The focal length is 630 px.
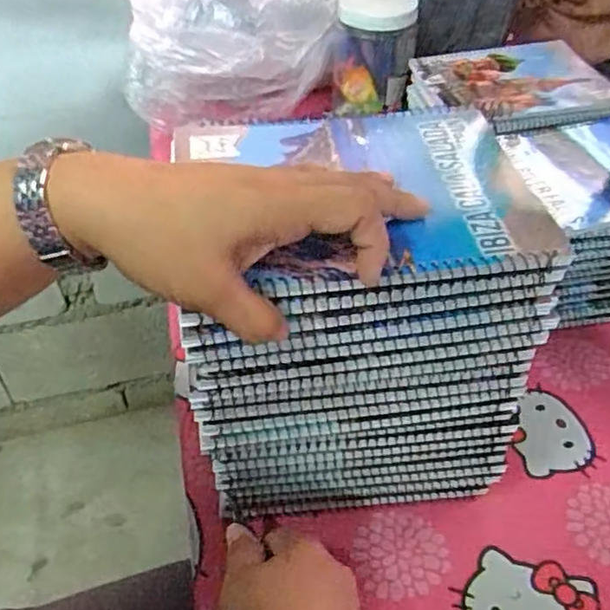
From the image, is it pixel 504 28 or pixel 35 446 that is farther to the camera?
pixel 35 446

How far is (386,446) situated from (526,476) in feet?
0.466

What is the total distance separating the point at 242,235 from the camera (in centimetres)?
27.1

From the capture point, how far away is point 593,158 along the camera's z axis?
591 millimetres

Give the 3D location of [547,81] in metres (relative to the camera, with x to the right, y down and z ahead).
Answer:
(0.264, -0.243, 0.694)

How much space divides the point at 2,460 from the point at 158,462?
319 mm

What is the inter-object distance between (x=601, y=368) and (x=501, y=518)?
183 mm

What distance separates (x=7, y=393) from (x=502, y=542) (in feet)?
3.481

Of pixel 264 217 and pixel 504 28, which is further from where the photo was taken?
pixel 504 28

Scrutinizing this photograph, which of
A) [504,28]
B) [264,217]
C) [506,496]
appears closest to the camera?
[264,217]

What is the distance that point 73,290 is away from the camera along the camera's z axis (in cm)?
112.3

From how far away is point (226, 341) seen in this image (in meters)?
0.319

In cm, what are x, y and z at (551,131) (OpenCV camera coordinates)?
(24.0, -16.9, 62.0)

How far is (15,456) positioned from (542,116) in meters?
1.161

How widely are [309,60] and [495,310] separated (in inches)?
21.90

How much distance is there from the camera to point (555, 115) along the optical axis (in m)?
0.647

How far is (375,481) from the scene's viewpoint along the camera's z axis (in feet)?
1.442

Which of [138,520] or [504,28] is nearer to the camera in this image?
[504,28]

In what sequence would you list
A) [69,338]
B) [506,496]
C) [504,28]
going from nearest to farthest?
[506,496], [504,28], [69,338]

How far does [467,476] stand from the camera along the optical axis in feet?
1.460

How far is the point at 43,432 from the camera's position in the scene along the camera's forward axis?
1310mm

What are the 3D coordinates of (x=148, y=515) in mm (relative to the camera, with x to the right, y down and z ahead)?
(-302, 408, 1211)

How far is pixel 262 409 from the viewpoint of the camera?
1.197ft
